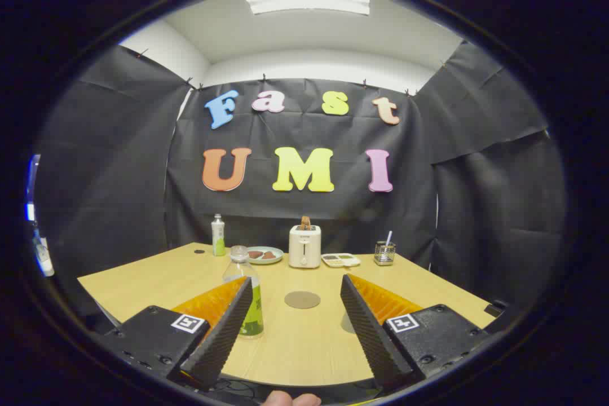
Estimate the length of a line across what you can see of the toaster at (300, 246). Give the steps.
Actual size: about 12.1 cm
Edges: (288, 246), (320, 247)
Size in pixels = sqrt((320 - 288)^2 + (247 - 246)^2) = 32 px
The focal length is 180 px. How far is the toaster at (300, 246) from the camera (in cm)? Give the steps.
Depth = focal length * actual size / size in pixels = 180 * 12.1 / 32 = 68.1 cm
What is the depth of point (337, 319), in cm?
31.5
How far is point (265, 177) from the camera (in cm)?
99.5
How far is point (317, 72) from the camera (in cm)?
101.7
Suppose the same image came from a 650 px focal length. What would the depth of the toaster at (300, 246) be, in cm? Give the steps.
Depth = focal length * actual size / size in pixels = 650 * 12.1 / 32 = 245.8 cm
